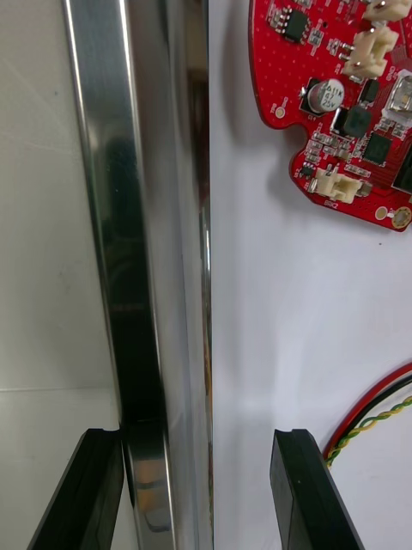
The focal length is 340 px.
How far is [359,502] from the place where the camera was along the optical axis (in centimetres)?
13.4

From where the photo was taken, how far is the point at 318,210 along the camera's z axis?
9.6 cm

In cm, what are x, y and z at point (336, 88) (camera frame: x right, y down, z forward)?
(2.9, -3.9, 7.1)

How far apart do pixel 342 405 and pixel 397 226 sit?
0.064 m

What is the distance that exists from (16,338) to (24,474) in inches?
2.28

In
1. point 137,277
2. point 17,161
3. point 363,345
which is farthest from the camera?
point 363,345

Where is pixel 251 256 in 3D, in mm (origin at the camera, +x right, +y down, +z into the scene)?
(15, -5, 99)

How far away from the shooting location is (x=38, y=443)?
12.1cm

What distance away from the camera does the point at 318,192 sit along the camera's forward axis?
82 mm

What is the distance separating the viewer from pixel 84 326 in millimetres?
106

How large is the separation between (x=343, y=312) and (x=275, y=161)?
51 mm

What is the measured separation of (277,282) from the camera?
0.102m

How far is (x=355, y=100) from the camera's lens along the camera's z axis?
77 mm

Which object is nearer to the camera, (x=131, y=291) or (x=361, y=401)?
(x=131, y=291)

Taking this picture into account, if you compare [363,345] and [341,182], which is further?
[363,345]

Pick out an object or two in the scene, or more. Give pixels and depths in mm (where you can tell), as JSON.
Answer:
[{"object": "red-and-yellow cable", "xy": [365, 397]}, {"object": "metal tray", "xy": [129, 216], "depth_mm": 64}, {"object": "circuit board", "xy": [344, 104], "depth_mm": 77}]

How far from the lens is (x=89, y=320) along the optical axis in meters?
0.106

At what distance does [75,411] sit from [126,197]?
3.42 inches
